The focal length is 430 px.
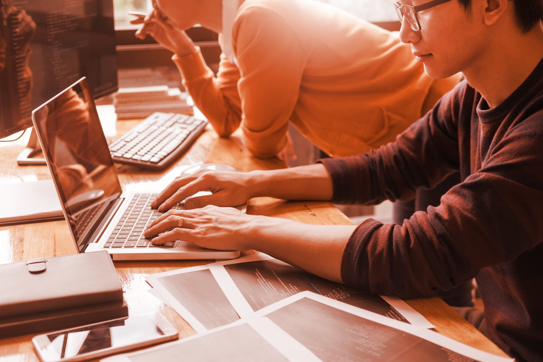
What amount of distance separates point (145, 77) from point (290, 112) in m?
0.99

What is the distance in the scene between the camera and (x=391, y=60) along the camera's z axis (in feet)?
4.29

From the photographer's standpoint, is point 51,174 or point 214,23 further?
point 214,23

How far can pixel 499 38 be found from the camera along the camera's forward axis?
71 cm

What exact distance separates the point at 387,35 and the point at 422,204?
55 cm

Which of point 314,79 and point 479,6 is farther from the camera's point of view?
point 314,79

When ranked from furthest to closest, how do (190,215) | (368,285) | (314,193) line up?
(314,193)
(190,215)
(368,285)

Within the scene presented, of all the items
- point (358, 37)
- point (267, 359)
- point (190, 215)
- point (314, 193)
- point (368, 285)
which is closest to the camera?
point (267, 359)

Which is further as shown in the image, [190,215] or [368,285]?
[190,215]

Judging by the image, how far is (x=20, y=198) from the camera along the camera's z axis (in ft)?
3.06

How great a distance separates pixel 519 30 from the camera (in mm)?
704

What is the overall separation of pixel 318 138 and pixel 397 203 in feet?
1.42

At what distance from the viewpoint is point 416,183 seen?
1.02 m

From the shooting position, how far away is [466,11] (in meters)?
0.69

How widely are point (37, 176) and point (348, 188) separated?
0.77 m

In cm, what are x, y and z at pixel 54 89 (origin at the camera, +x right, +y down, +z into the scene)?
(-57, -24, 112)

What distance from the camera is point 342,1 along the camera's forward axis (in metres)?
2.14

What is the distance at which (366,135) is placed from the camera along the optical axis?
1.32 metres

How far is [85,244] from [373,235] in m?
0.48

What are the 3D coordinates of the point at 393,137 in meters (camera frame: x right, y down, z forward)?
(0.38, -0.13, 1.32)

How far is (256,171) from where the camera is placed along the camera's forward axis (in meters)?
1.00

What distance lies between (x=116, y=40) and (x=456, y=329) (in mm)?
1932

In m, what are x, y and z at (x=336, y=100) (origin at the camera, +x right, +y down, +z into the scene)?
(0.20, -0.25, 1.31)
